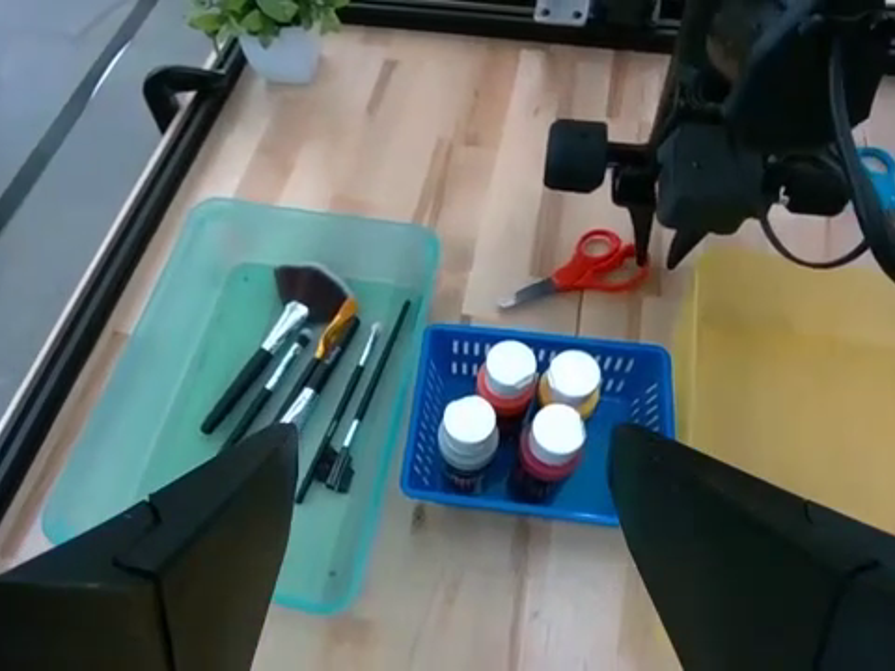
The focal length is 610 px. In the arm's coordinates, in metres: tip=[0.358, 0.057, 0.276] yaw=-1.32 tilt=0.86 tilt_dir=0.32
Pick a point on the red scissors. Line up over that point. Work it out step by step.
Red scissors: at (601, 258)
Where the gripper would land: (456, 607)
Error right in the image ≈ 0.123 m
Error up in the image ≈ 0.246 m
Image right, in the arm's axes = (cos(yaw), sin(yaw)) = (cos(-1.32), sin(-1.32)) = (0.248, -0.969)
Image up, in the arm's axes = (-sin(yaw), cos(yaw)) = (0.969, 0.248)
Move = error right × image right + error up × image up = 0.123 × (0.248, -0.969) + 0.246 × (0.969, 0.248) = (0.269, -0.058) m
Target = tip + move = (0.358, 0.057) + (0.269, -0.058) = (0.627, -0.001) m
Length of the move = √(0.269² + (-0.058)²) = 0.275 m
Already lined up (within 0.02 m)? 0.275 ≥ 0.02, so no
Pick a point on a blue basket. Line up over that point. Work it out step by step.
Blue basket: at (638, 369)
Where the gripper would land: (456, 607)
Error right in the image ≈ 0.124 m
Error up in the image ≈ 0.136 m
Image right, in the arm's axes = (cos(yaw), sin(yaw)) = (cos(-1.32), sin(-1.32)) = (0.248, -0.969)
Image up, in the arm's axes = (-sin(yaw), cos(yaw)) = (0.969, 0.248)
Move = error right × image right + error up × image up = 0.124 × (0.248, -0.969) + 0.136 × (0.969, 0.248) = (0.163, -0.086) m
Target = tip + move = (0.358, 0.057) + (0.163, -0.086) = (0.521, -0.029) m
Length of the move = √(0.163² + (-0.086)²) = 0.184 m
Already lined up (within 0.02 m)? 0.184 ≥ 0.02, so no
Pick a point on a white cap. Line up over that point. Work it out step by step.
White cap: at (558, 427)
Where the gripper would land: (456, 607)
Error right in the image ≈ 0.055 m
Error up in the image ≈ 0.075 m
Image right, in the arm's axes = (cos(yaw), sin(yaw)) = (cos(-1.32), sin(-1.32)) = (0.248, -0.969)
Image up, in the arm's axes = (-sin(yaw), cos(yaw)) = (0.969, 0.248)
Move = error right × image right + error up × image up = 0.055 × (0.248, -0.969) + 0.075 × (0.969, 0.248) = (0.086, -0.035) m
Target = tip + move = (0.358, 0.057) + (0.086, -0.035) = (0.444, 0.022) m
Length of the move = √(0.086² + (-0.035)²) = 0.093 m
Already lined up (within 0.02 m)? 0.093 ≥ 0.02, so no
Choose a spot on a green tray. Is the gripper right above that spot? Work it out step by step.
Green tray: at (211, 314)
Where the gripper would land: (456, 607)
Error right in the image ≈ -0.183 m
Error up in the image ≈ 0.213 m
Image right, in the arm's axes = (cos(yaw), sin(yaw)) = (cos(-1.32), sin(-1.32)) = (0.248, -0.969)
Image up, in the arm's axes = (-sin(yaw), cos(yaw)) = (0.969, 0.248)
Move = error right × image right + error up × image up = -0.183 × (0.248, -0.969) + 0.213 × (0.969, 0.248) = (0.161, 0.230) m
Target = tip + move = (0.358, 0.057) + (0.161, 0.230) = (0.519, 0.287) m
Length of the move = √(0.161² + 0.230²) = 0.281 m
Lined up (within 0.02 m)? 0.281 ≥ 0.02, so no
